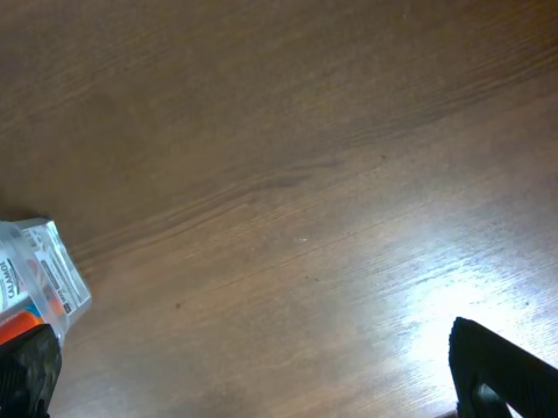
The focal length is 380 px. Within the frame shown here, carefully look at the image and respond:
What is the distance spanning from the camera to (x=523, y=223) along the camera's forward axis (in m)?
0.424

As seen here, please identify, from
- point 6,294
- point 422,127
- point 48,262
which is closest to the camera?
point 6,294

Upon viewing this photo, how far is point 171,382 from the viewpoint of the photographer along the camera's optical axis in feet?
1.366

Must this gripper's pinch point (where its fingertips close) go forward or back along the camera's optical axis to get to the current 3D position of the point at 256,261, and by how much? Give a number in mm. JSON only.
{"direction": "forward", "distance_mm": 313}

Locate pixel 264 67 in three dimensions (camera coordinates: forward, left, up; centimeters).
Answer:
(38.5, 1.6, 14.4)

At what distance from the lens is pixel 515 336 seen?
439 millimetres

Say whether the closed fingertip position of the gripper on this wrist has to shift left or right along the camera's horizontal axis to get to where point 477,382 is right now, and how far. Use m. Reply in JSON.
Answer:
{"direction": "right", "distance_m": 0.051}

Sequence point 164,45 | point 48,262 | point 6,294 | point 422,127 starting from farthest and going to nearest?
point 422,127
point 164,45
point 48,262
point 6,294

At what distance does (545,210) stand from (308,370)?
0.304 meters

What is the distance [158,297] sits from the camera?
15.88 inches

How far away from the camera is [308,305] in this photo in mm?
417

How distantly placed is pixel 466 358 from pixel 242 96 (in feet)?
1.119

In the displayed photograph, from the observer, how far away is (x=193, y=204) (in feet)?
1.294

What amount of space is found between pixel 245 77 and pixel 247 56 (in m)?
0.021

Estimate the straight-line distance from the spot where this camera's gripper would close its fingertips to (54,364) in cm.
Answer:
4.3

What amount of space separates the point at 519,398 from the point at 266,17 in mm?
387

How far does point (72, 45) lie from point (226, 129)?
18.1cm

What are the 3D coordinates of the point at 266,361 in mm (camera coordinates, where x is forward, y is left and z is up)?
(421, 15, -171)

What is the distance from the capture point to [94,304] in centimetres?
39.9

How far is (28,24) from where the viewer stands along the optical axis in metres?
0.361

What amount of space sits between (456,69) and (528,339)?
302mm

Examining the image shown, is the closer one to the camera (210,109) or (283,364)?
(210,109)

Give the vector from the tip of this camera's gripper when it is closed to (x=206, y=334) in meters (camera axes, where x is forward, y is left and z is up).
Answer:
(0.318, 0.071, -0.105)

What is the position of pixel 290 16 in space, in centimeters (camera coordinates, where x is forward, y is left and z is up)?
(38.1, -1.0, 19.4)

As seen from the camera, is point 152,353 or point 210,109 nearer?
point 210,109

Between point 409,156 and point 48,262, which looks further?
point 409,156

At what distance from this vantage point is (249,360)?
420mm
